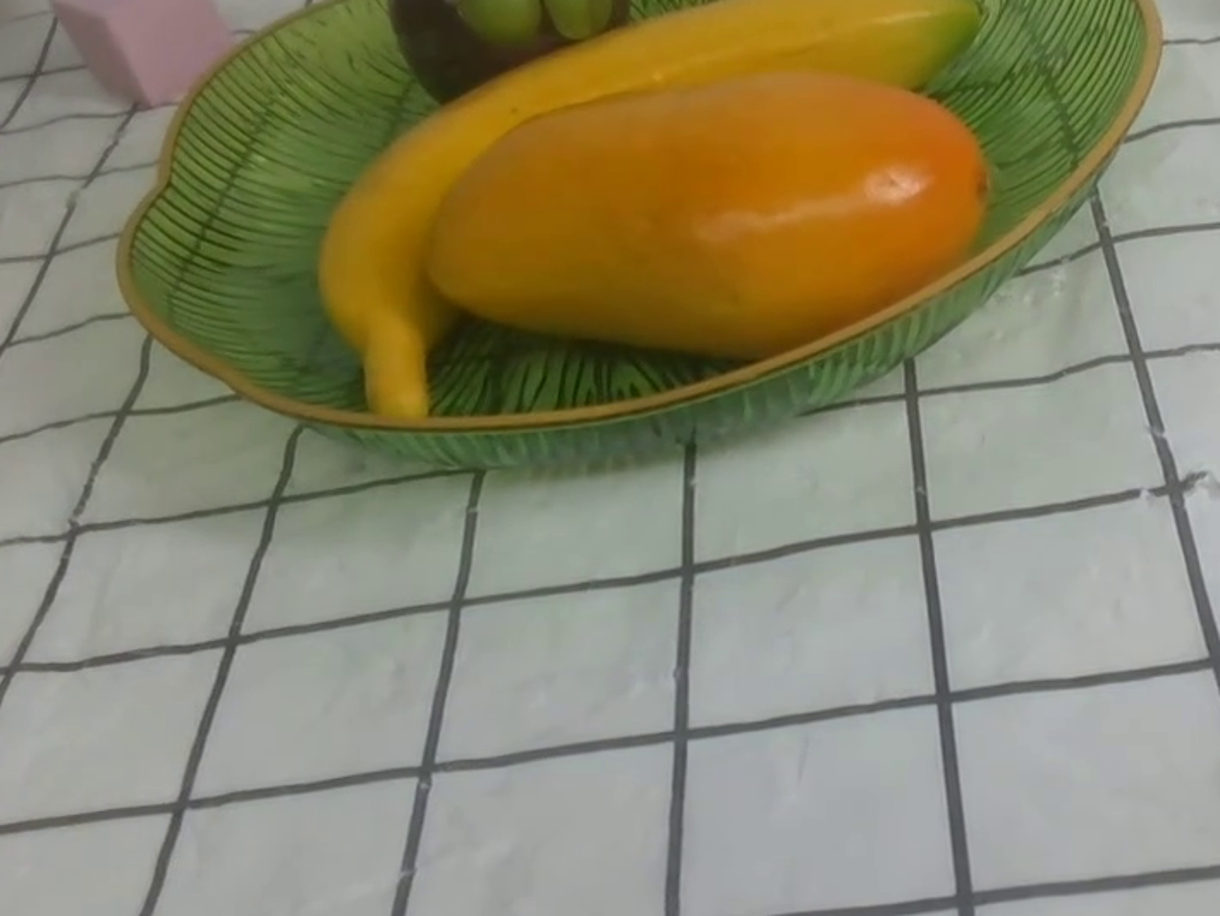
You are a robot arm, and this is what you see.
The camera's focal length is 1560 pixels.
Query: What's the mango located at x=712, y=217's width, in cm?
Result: 5.6 cm
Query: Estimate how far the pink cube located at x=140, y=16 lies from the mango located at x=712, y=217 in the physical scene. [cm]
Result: 28.2 cm
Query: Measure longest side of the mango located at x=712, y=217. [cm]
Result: 12.1 cm
